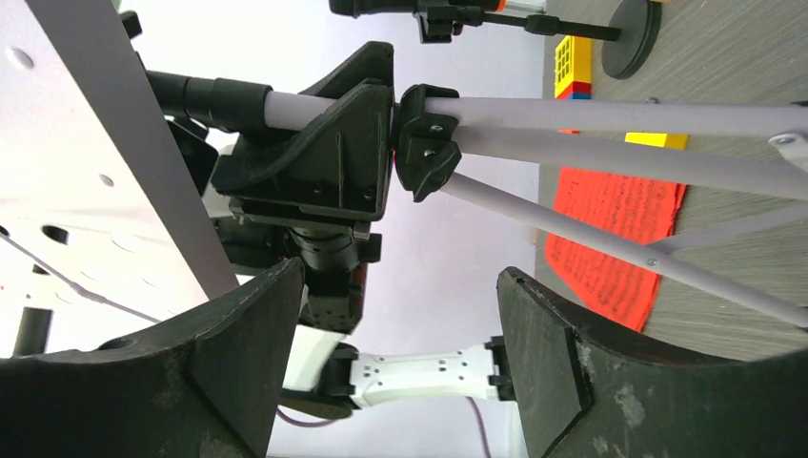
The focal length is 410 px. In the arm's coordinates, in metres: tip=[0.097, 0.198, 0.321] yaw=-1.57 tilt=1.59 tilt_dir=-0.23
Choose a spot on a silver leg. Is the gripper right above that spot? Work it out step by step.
Silver leg: at (539, 147)
Going straight down, the gripper lands: right of the picture
Error right in the picture ≈ 0.017 m, after correcting for the viewing angle (in raw pixels, the point is left of the landing spot)
Error up in the picture ≈ 0.086 m
Picture right, in the arm's axes = (cos(yaw), sin(yaw)) = (cos(-1.57), sin(-1.57)) = (0.001, -1.000)
Picture up, in the arm's axes = (-sin(yaw), cos(yaw)) = (1.000, 0.001)
Move = error right * picture right + error up * picture up = 0.017 * (0.001, -1.000) + 0.086 * (1.000, 0.001) = (0.086, -0.017) m
Target = tip + move = (0.097, 0.198) + (0.086, -0.017) = (0.183, 0.181) m
Length of the move = sqrt(0.086^2 + (-0.017)^2) = 0.088 m
Lined up (within 0.02 m)? 0.088 >= 0.02, so no
